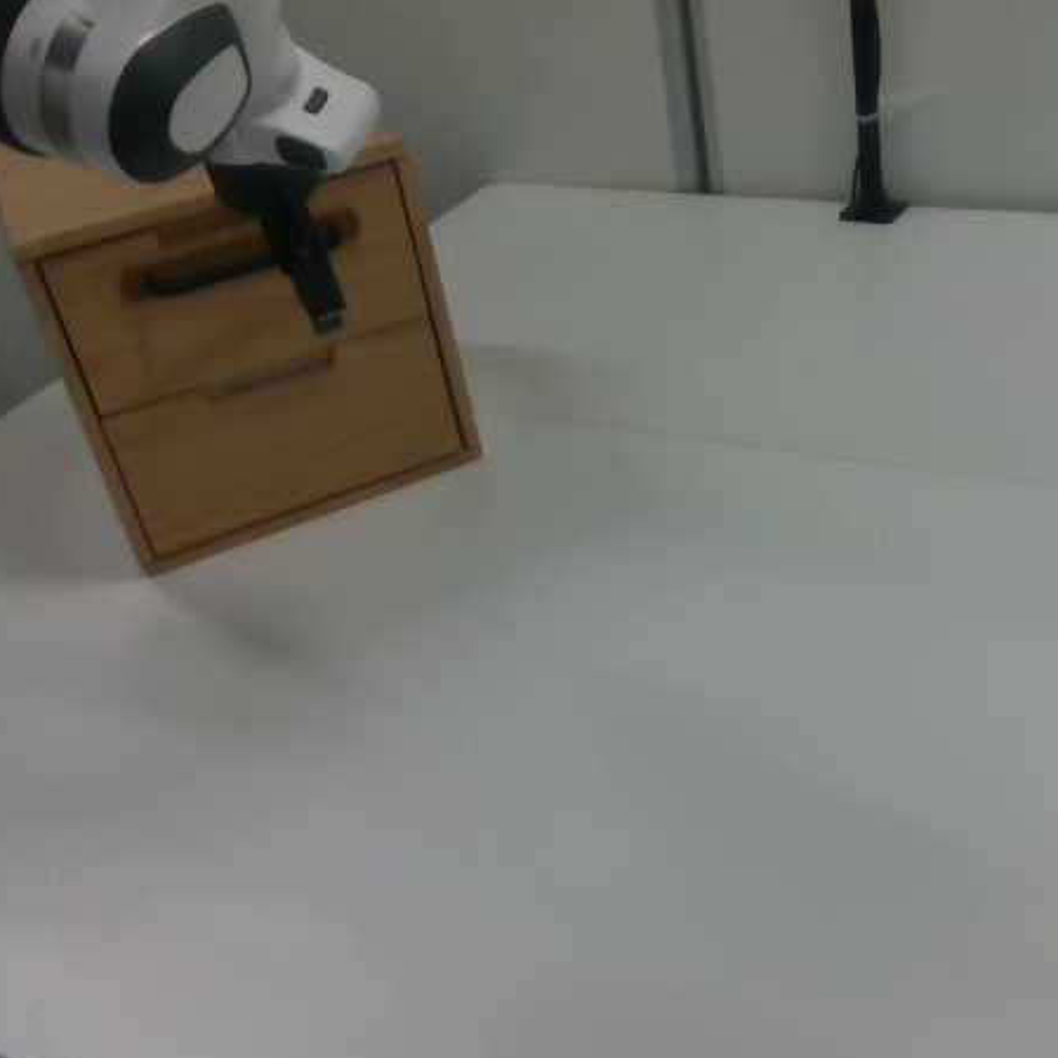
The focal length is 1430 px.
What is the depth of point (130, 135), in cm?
79.5
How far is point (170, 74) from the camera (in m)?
0.793
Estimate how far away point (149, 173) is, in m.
0.822
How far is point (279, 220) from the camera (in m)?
0.989
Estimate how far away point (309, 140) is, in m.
0.908
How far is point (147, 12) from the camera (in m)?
0.791
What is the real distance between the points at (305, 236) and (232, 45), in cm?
19.6
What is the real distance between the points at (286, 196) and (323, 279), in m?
0.062
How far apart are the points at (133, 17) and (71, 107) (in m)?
0.060
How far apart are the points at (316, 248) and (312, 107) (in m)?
0.106
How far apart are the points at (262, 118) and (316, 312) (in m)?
0.159
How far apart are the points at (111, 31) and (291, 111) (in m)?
0.142
